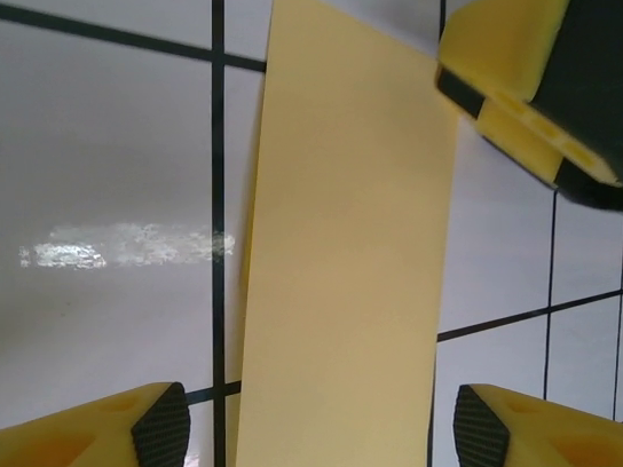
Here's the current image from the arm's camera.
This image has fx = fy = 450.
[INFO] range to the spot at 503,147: 19 centimetres.
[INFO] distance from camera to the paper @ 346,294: 17 centimetres.
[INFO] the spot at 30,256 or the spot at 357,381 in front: The spot at 30,256.
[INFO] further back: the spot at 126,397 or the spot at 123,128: The spot at 123,128.
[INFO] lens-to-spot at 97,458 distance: 6 centimetres.
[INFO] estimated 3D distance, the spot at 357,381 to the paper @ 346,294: 3 centimetres.
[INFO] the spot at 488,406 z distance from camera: 8 centimetres.
